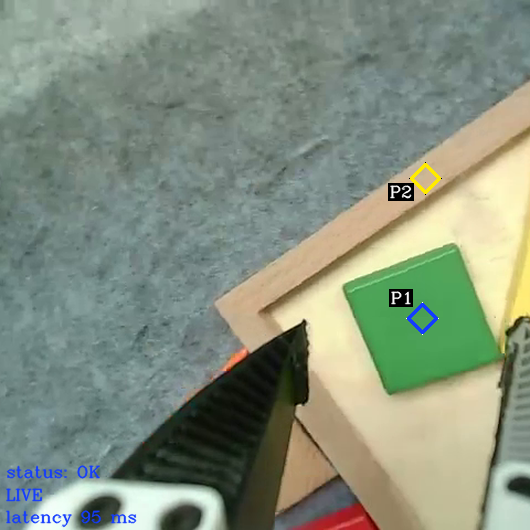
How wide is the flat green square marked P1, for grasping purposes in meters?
0.034 m
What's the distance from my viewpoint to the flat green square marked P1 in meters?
0.142 m
